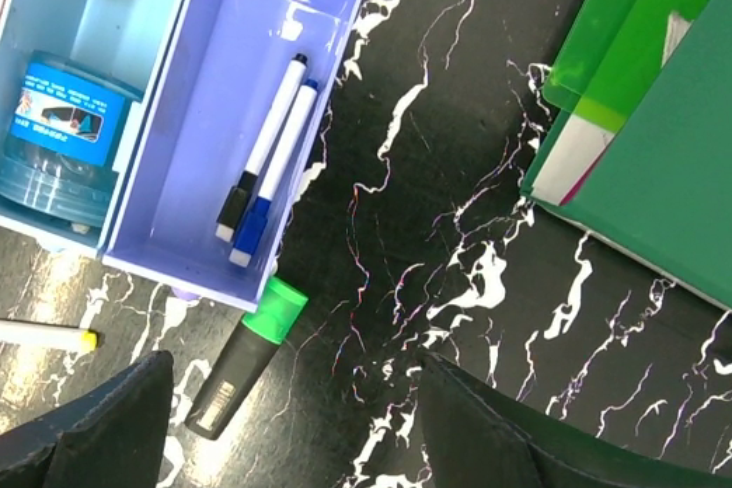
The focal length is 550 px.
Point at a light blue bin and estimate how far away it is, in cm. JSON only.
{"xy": [115, 34], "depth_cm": 31.0}
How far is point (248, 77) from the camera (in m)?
0.313
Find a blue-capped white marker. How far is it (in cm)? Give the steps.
Location: (253, 227)
Edge pixels: (237, 265), (311, 80)
Size in the image = sqrt((311 - 237)^2 + (265 - 80)^2) = 199 px
Physical size: about 11.3 cm
Distance = focal length * physical size / size in the image = 550 * 11.3 / 199 = 31.2 cm
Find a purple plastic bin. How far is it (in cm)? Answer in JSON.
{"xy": [258, 7], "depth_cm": 30.8}
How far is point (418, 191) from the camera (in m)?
0.325
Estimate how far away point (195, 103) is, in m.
0.315
